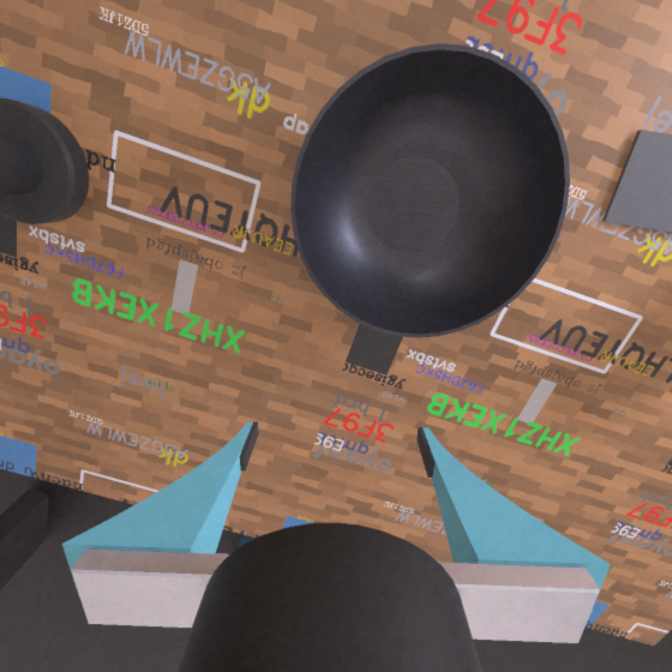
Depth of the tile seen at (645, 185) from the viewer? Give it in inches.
11.4

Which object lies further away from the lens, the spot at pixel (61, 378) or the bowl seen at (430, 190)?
spot at pixel (61, 378)

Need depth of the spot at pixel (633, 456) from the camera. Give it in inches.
15.2

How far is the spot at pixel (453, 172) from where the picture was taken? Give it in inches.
11.5

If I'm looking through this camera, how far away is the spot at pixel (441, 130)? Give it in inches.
10.8

